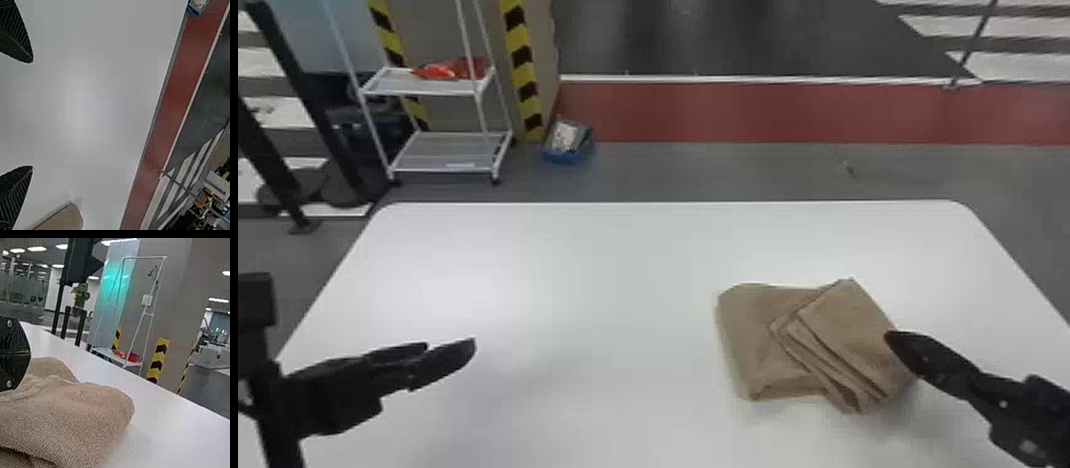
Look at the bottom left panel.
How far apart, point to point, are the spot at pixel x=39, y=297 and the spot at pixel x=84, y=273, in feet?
16.4 ft
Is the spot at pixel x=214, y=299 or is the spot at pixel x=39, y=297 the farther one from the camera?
The spot at pixel x=214, y=299
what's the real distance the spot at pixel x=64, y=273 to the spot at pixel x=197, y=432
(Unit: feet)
7.1 ft
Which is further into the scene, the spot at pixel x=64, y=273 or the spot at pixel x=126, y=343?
The spot at pixel x=126, y=343
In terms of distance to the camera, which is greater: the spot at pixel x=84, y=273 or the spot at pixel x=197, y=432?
The spot at pixel x=84, y=273
